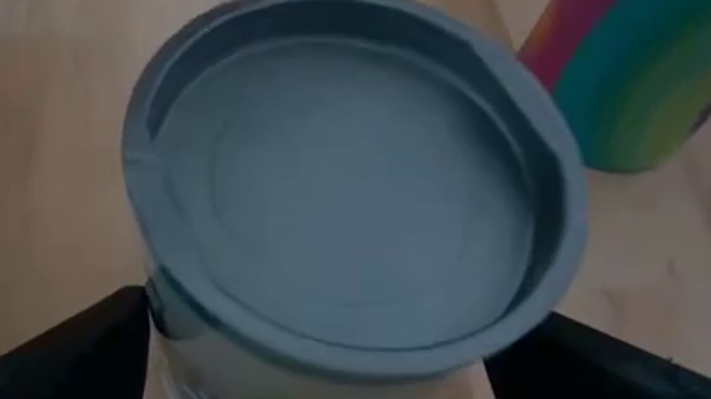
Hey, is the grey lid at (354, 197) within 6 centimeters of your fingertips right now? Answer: yes
